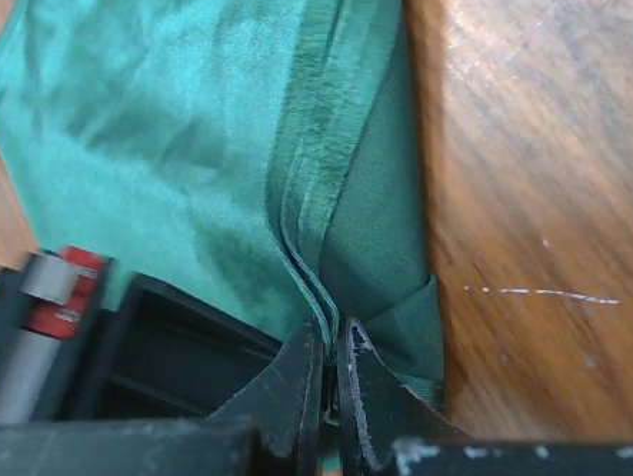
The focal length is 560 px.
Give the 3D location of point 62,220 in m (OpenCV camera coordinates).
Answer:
(-0.128, -0.009, 0.288)

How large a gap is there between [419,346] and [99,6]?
7.38 inches

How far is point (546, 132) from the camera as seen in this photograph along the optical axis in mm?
126

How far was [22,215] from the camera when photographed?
1.064 ft

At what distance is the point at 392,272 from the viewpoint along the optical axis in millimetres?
156

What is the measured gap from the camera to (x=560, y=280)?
0.130 m

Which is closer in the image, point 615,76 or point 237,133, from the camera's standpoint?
point 615,76

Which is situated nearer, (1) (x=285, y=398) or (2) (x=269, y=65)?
(1) (x=285, y=398)

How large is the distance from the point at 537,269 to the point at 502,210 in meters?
0.017

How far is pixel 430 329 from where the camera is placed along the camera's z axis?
0.152 m

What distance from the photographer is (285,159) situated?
0.179 metres

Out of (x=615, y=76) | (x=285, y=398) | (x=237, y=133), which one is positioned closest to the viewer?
(x=285, y=398)

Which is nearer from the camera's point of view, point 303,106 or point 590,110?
point 590,110

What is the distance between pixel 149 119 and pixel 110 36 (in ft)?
0.130

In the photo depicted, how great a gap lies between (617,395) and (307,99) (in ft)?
0.376

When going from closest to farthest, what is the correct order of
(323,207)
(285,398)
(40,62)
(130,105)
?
1. (285,398)
2. (323,207)
3. (130,105)
4. (40,62)

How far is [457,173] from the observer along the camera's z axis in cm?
14.2

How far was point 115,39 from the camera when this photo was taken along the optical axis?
0.231 m

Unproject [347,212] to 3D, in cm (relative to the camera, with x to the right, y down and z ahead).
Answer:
(0.9, -0.7, 16.2)

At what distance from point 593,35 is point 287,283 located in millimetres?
117

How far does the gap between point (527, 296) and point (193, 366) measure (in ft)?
0.280

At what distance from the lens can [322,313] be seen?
0.506ft

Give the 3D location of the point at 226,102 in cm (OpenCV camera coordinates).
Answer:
(-3.0, -4.6, 19.4)
